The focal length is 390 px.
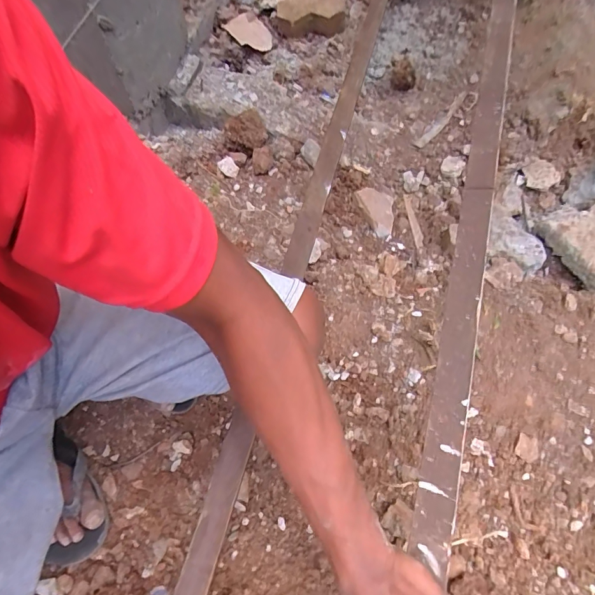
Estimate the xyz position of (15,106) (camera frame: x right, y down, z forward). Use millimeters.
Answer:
(-121, -82, 169)

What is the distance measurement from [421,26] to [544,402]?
1.194 meters

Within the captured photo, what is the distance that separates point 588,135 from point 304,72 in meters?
0.740

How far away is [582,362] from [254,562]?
0.599 metres

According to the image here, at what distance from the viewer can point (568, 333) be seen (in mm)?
682

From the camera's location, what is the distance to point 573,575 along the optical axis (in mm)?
486

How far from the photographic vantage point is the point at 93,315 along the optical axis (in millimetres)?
425

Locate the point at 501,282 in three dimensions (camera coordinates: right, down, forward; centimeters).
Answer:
(39.2, -2.9, 75.3)

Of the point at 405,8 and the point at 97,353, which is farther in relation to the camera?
the point at 405,8

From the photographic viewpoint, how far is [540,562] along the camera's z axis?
0.490 metres

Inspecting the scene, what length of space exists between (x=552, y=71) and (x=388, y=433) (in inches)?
40.37

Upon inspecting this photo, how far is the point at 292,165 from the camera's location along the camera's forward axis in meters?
0.950

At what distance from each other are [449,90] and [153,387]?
1071 mm

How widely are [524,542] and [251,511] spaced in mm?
365

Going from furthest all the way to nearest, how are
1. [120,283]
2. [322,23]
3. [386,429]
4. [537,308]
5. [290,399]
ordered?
1. [322,23]
2. [537,308]
3. [386,429]
4. [290,399]
5. [120,283]

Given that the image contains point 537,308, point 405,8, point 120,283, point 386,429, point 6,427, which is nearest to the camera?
point 120,283

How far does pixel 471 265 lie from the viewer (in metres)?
0.459

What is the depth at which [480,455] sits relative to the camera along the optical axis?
544 mm

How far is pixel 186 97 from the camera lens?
1042mm

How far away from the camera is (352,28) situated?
1.195m

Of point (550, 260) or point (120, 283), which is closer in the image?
point (120, 283)

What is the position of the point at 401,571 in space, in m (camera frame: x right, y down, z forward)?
(0.090, 0.236, 0.338)

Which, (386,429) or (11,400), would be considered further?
(386,429)
